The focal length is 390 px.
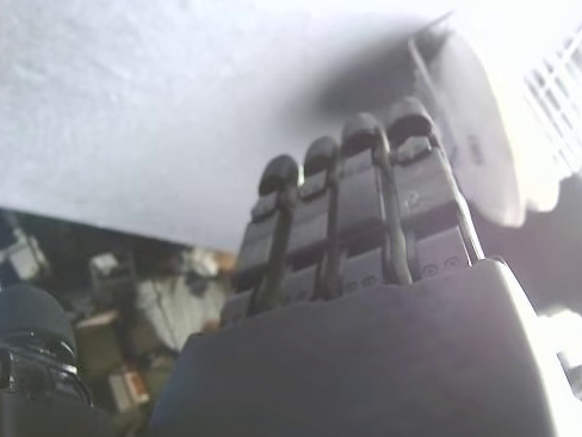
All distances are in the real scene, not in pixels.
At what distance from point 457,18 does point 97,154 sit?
0.33 meters

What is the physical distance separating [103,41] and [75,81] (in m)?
0.03

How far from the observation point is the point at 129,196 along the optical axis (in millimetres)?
387

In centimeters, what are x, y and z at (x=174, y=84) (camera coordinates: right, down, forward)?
(-8.0, -9.2, 27.3)

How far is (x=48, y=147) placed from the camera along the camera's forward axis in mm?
274

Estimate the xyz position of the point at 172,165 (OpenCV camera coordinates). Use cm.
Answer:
(-11.2, -5.0, 37.1)

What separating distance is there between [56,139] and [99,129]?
0.03m

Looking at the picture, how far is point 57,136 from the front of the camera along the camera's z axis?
0.880 feet

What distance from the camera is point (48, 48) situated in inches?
8.18

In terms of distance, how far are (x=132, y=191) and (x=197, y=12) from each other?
204 millimetres

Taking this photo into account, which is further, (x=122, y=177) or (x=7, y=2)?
(x=122, y=177)

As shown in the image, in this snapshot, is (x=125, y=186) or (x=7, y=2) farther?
(x=125, y=186)

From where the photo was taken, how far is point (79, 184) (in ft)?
1.08

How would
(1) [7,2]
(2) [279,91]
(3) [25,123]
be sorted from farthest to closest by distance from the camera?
(2) [279,91]
(3) [25,123]
(1) [7,2]

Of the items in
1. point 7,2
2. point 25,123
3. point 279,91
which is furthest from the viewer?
point 279,91

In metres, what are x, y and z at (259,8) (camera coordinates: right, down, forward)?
(-0.020, -0.128, 0.247)

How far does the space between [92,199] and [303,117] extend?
0.22 metres

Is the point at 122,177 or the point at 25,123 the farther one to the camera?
the point at 122,177

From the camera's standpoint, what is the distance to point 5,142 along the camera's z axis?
0.25 metres

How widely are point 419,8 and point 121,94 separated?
23.6 cm

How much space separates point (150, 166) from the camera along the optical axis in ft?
1.16

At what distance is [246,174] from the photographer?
0.47 m

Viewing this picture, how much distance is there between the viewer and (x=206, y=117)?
326mm
